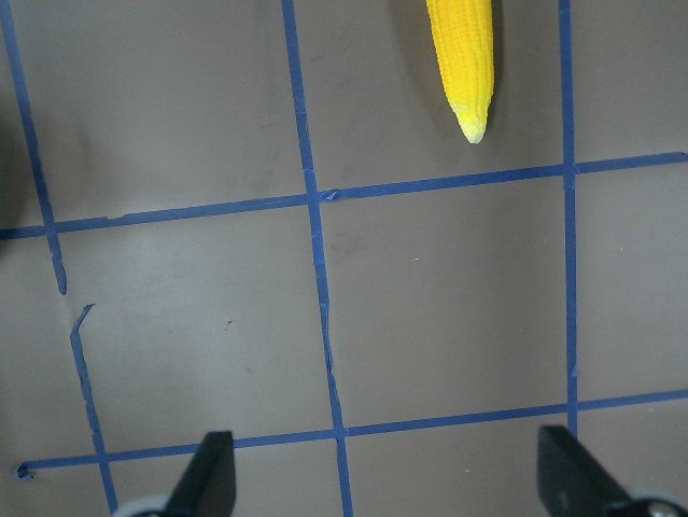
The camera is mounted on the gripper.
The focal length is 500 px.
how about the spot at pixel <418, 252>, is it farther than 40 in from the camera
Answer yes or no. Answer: No.
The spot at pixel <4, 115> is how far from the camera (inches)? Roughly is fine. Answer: 17 in.
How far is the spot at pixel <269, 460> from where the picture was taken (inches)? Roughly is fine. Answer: 20 in.
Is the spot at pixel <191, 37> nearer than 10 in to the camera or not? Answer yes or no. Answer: No.
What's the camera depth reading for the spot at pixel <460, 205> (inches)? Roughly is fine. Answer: 18 in.
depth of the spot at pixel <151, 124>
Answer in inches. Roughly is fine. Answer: 17 in.
